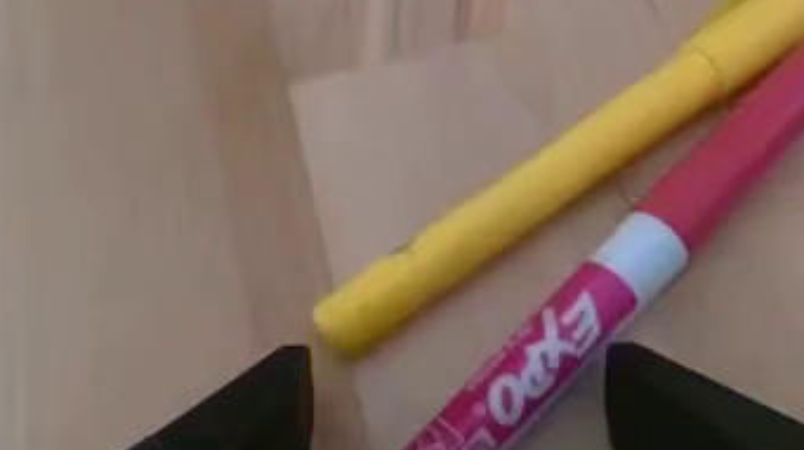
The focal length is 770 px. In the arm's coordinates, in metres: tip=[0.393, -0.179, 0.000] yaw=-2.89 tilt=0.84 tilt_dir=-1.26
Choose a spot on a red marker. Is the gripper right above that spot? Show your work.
Red marker: pixel (526, 378)
Going straight down, the gripper lands at: (466, 384)
Offset right in the image ≈ 0.008 m
Offset up in the image ≈ -0.001 m
Image right, in the arm's axes = (cos(yaw), sin(yaw)) = (cos(-2.89), sin(-2.89)) = (-0.969, -0.249)
Image up, in the arm's axes = (-sin(yaw), cos(yaw)) = (0.249, -0.969)
Move = offset right × image right + offset up × image up = 0.008 × (-0.969, -0.249) + (-0.001) × (0.249, -0.969) = (-0.008, -0.001) m
Target = tip + move = (0.393, -0.179) + (-0.008, -0.001) = (0.385, -0.180) m
Length of the move = √((-0.008)² + (-0.001)²) = 0.008 m
Lined up (within 0.02 m)? 0.008 < 0.02, so yes
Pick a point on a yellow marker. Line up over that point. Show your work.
Yellow marker: pixel (649, 102)
Going straight down, the gripper lands at: (466, 384)
Offset right in the image ≈ 0.031 m
Offset up in the image ≈ 0.045 m
Image right, in the arm's axes = (cos(yaw), sin(yaw)) = (cos(-2.89), sin(-2.89)) = (-0.969, -0.249)
Image up, in the arm's axes = (-sin(yaw), cos(yaw)) = (0.249, -0.969)
Move = offset right × image right + offset up × image up = 0.031 × (-0.969, -0.249) + 0.045 × (0.249, -0.969) = (-0.019, -0.051) m
Target = tip + move = (0.393, -0.179) + (-0.019, -0.051) = (0.374, -0.230) m
Length of the move = √((-0.019)² + (-0.051)²) = 0.054 m
Lined up before moving (within 0.02 m)? 0.054 ≥ 0.02, so no
